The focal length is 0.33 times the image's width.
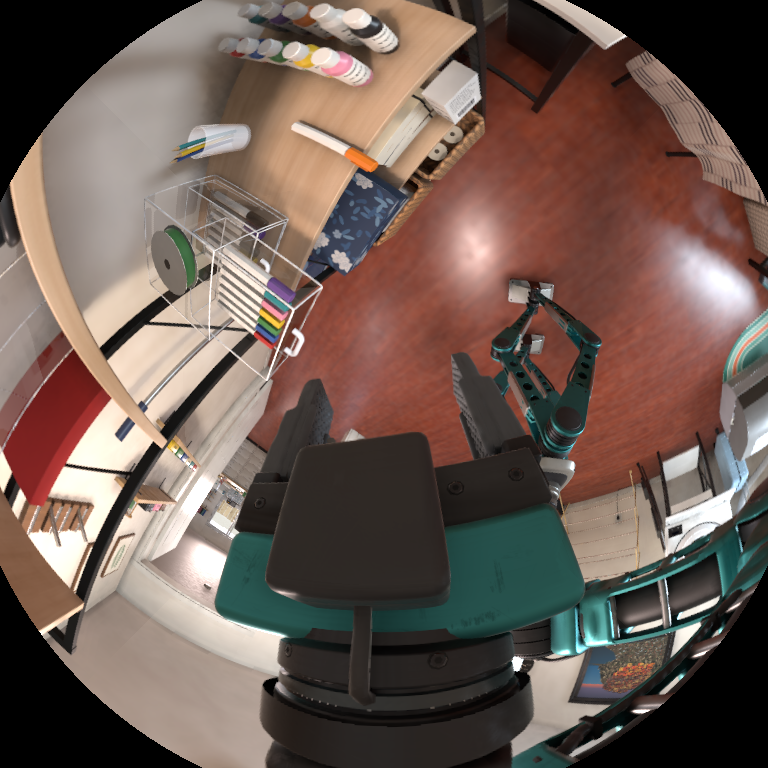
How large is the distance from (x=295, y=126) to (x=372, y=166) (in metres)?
0.137

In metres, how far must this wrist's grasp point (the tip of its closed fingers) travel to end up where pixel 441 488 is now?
0.098

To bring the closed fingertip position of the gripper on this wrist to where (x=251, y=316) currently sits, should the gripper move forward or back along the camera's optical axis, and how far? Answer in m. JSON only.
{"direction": "forward", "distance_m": 0.233}

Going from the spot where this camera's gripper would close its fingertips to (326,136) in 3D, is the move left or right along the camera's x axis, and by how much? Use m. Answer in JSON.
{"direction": "left", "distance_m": 0.077}

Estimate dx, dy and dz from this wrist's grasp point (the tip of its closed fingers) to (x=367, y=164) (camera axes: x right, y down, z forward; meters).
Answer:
(-0.023, -0.271, 0.075)

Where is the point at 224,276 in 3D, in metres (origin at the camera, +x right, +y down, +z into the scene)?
(-0.266, -0.179, 0.343)

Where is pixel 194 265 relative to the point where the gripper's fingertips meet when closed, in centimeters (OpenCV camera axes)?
(-26.4, -16.4, 10.0)

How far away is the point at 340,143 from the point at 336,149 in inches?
0.39

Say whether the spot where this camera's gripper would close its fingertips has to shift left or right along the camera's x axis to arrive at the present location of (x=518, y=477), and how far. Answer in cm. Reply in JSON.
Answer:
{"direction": "right", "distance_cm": 3.4}

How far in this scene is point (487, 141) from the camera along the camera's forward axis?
0.600 m

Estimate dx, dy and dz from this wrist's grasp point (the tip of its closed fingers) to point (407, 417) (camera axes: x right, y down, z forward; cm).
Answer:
(17.9, 25.8, 180.2)

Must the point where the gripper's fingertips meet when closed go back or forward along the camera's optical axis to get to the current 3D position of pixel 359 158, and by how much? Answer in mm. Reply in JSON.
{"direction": "forward", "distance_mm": 72}

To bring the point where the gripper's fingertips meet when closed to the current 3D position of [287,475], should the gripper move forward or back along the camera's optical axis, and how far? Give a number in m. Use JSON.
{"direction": "back", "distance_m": 0.065}

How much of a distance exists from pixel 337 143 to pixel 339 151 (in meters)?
0.013

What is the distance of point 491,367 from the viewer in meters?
1.358

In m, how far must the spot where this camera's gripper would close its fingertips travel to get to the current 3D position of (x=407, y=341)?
1.325

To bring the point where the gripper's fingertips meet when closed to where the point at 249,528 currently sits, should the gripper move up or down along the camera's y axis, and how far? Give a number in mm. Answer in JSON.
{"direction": "down", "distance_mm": 44}

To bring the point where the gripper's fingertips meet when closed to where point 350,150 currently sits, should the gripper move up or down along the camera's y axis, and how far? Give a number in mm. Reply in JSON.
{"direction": "up", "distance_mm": 293}

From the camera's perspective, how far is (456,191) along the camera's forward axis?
0.802m

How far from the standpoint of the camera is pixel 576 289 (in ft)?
2.846
